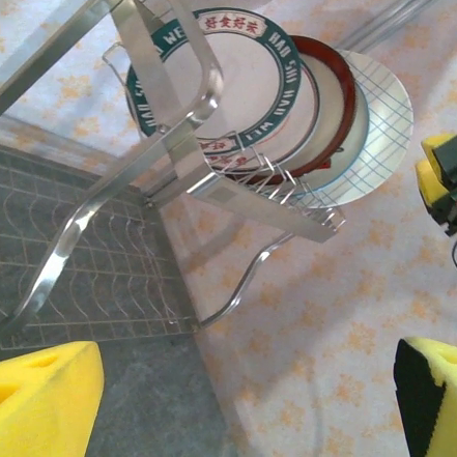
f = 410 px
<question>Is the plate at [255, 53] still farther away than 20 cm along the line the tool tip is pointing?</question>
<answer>yes</answer>
